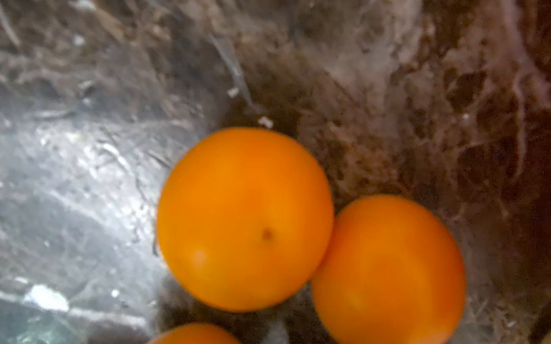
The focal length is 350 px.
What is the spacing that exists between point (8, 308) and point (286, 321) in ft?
0.23

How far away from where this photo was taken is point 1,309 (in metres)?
0.10

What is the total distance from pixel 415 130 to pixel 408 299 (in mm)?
37

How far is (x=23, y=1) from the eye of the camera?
7.4cm

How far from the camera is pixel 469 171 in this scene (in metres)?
0.08

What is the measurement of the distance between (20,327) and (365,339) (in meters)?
0.09

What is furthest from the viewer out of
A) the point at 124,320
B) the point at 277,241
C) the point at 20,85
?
the point at 124,320

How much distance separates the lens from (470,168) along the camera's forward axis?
83 mm

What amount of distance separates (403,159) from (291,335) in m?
0.06

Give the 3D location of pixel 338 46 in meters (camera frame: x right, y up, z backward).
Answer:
(0.014, 0.025, -0.074)

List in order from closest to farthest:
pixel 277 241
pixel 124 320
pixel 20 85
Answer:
pixel 277 241 → pixel 20 85 → pixel 124 320

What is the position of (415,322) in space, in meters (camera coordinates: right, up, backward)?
(0.027, -0.027, -0.065)

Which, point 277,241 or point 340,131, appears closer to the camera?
point 277,241

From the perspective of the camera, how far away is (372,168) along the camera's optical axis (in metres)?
0.08

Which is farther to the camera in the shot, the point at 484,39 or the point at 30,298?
the point at 30,298

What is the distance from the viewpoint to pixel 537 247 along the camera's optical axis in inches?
3.60

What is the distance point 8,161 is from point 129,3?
0.04 m

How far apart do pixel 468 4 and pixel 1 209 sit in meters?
0.11

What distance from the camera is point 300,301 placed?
0.10m

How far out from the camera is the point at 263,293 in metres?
0.06

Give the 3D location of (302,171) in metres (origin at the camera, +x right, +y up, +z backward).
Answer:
(0.005, 0.000, -0.062)

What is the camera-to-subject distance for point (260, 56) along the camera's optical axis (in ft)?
0.25
